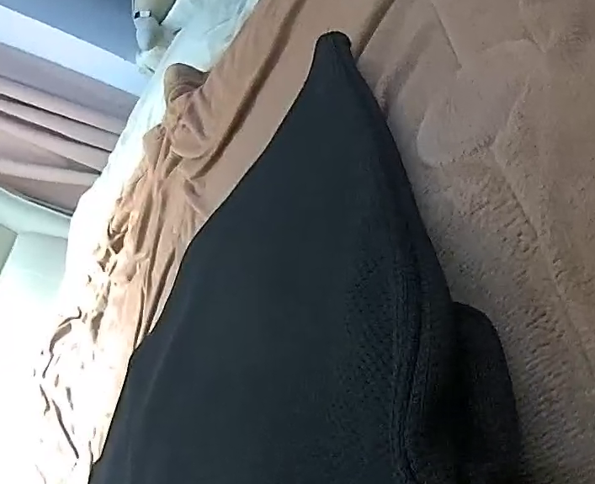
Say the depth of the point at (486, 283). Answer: 14.2 cm
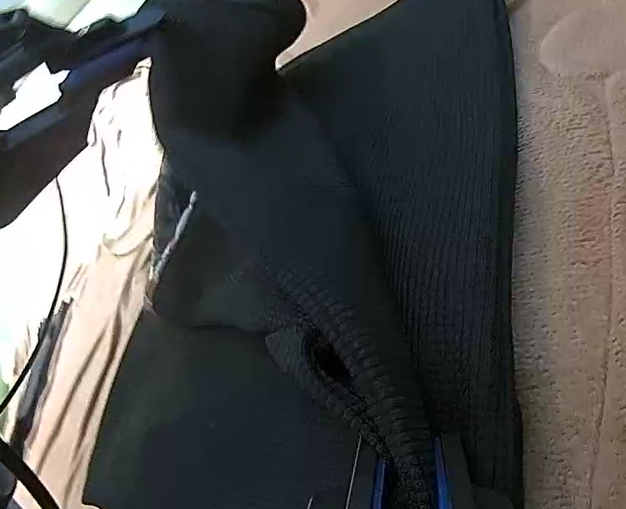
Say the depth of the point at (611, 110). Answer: 15.6 cm
